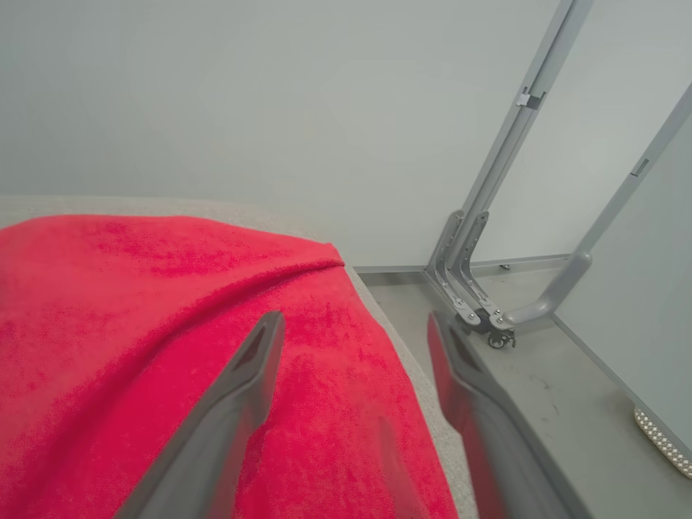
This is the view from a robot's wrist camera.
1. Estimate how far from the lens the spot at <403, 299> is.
Approximately 0.875 m.
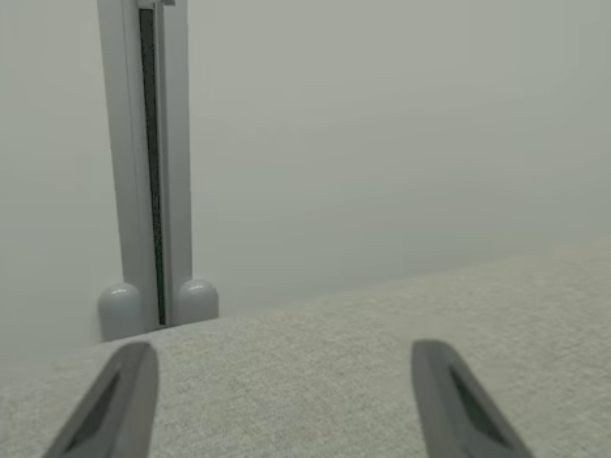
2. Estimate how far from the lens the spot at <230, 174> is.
Approximately 0.578 m.
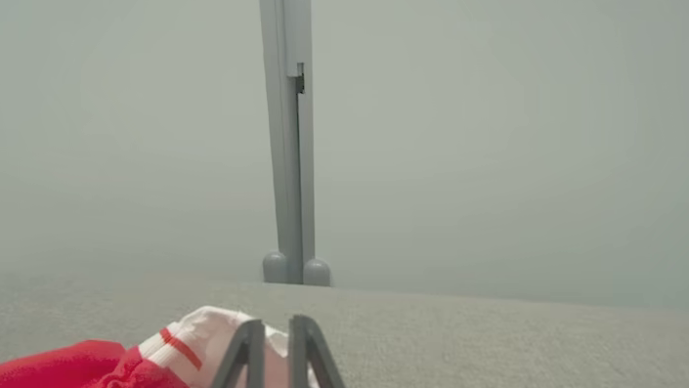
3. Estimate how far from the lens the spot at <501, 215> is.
Approximately 0.654 m.
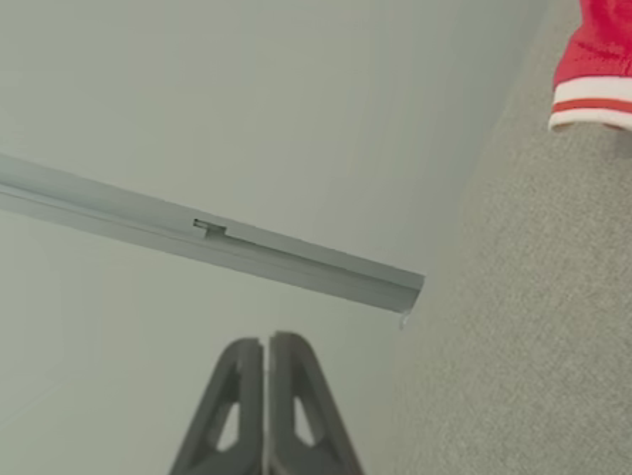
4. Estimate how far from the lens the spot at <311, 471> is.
Approximately 0.078 m.
